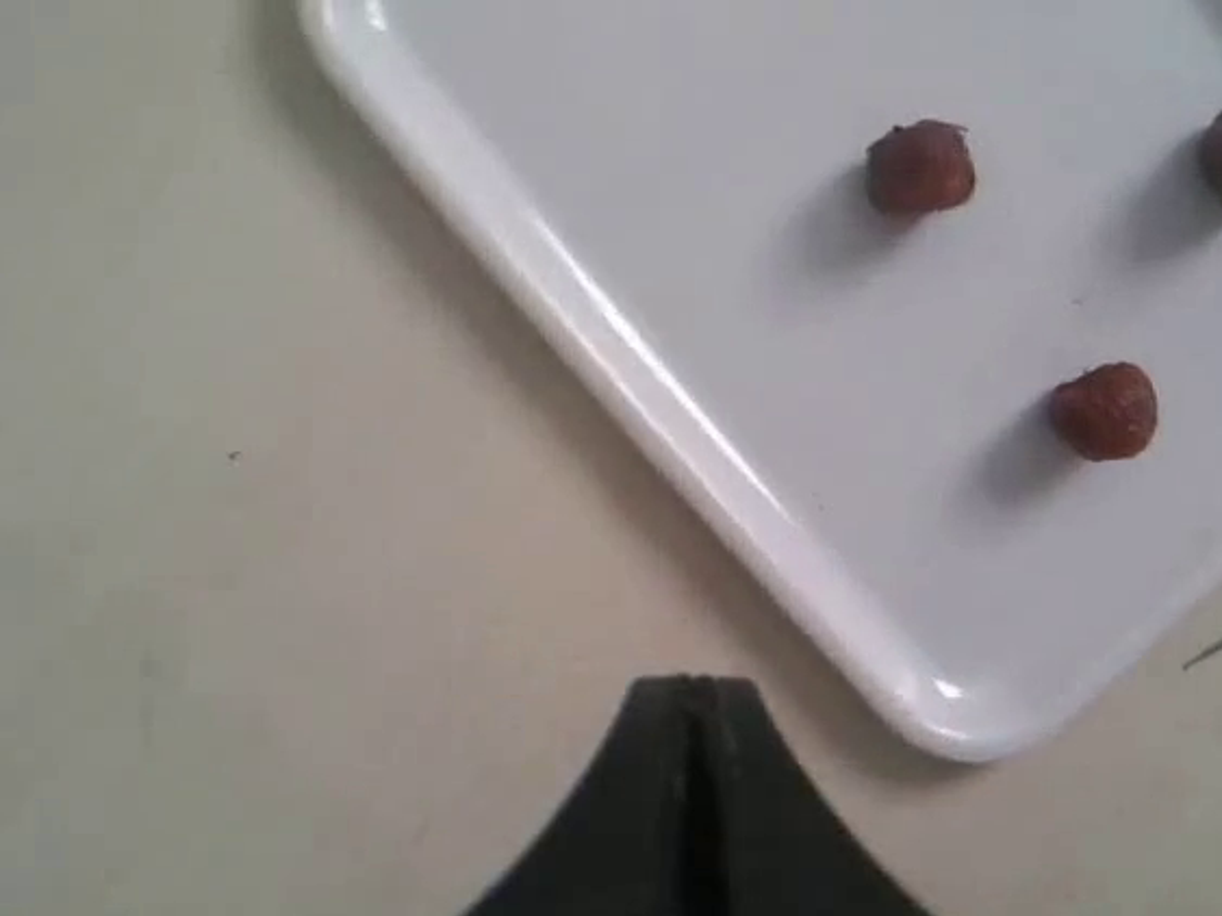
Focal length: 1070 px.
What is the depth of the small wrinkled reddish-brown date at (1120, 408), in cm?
25.2
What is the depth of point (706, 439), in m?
0.261
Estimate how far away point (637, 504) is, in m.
0.262
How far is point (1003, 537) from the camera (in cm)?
27.0
